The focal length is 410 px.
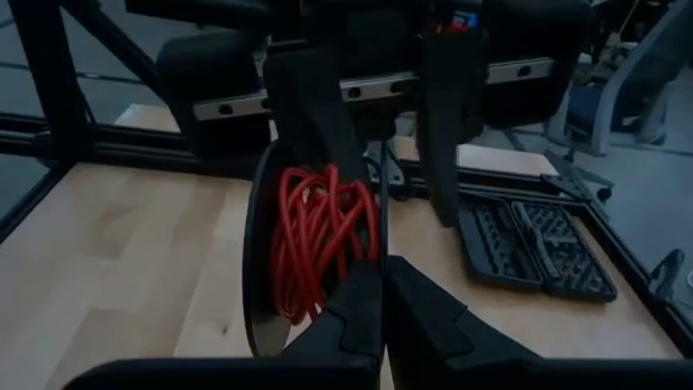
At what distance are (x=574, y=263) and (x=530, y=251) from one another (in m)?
0.053

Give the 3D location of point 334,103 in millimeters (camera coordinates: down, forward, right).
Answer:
(-37, 167, -5)

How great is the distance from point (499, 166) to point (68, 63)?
2.048 ft

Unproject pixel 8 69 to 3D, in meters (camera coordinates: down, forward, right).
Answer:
(-0.701, 2.255, -1.890)

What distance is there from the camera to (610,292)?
46.5 centimetres

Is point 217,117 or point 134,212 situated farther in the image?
point 134,212

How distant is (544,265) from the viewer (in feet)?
1.579

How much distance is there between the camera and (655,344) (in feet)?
1.434

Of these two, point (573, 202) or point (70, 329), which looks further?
point (573, 202)

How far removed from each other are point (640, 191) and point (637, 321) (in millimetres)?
2462

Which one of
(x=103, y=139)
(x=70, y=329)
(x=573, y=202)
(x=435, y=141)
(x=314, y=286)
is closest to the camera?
(x=314, y=286)

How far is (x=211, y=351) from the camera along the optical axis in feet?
1.143

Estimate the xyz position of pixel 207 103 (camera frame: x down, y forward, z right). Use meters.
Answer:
(-0.041, 0.183, -0.062)

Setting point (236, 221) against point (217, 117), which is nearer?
point (217, 117)

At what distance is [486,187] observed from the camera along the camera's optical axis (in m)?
0.617

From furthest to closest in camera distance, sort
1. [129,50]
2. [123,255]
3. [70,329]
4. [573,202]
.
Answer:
[573,202]
[129,50]
[123,255]
[70,329]

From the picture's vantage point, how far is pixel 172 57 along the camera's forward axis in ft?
0.560

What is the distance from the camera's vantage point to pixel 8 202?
1.483ft

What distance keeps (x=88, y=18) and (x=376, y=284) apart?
50.2 cm

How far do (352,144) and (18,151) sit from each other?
1.836ft

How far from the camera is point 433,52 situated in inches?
6.69

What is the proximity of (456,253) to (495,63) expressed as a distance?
1.131 ft

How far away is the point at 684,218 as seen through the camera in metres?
2.270
